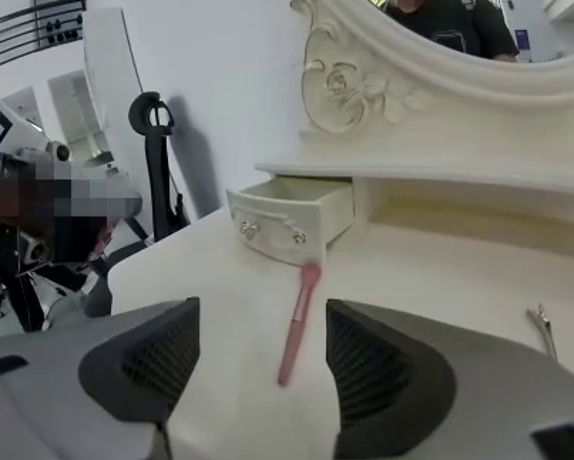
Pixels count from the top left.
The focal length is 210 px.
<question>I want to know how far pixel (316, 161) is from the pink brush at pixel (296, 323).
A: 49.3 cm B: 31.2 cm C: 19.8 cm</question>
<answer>C</answer>
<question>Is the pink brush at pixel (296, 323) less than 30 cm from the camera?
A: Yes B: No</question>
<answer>A</answer>
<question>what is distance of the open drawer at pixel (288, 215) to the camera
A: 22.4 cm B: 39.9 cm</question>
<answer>A</answer>
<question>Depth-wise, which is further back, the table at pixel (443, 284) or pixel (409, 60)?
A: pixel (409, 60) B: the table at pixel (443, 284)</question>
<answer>A</answer>
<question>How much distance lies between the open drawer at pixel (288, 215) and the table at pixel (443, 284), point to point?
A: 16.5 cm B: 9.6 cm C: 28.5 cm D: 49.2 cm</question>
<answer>A</answer>
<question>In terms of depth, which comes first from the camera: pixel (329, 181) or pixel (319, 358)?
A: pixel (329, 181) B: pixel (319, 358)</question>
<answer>B</answer>
